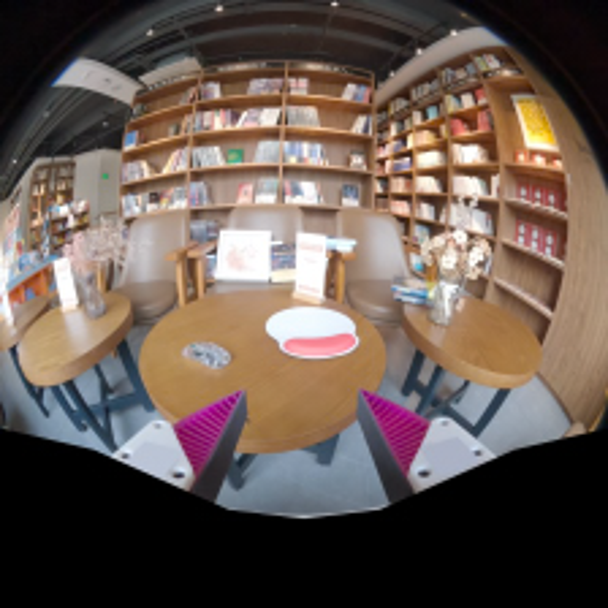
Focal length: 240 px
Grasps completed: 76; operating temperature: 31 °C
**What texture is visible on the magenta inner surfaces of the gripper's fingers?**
Parallel ridges

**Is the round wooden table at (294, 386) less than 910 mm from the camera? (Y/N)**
Y

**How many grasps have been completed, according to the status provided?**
A total of 76 grasps have been completed.

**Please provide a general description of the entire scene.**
The photo shows an indoor seating area with round wooden tables and padded chairs in front of tall wooden shelves filled with books. The central table holds a white, rounded item with a red area, a small grey patterned item and upright cards, while flowers in vases stand on the side tables. Two gripper fingers extend into view from the bottom.

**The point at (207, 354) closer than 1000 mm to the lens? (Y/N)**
Y

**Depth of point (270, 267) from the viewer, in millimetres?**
1266 mm

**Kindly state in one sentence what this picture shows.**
The picture shows a gripper facing a round wooden table in a book-lined seating area.

